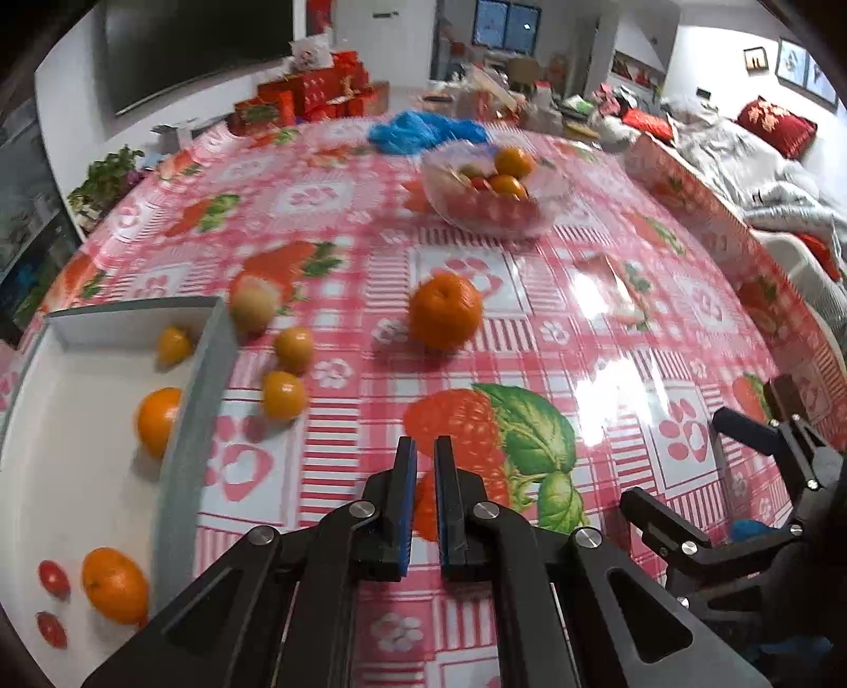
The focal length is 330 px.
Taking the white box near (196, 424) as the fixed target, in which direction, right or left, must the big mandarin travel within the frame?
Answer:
left
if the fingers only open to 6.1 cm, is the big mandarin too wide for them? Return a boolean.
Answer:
false
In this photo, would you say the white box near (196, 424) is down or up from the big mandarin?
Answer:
down
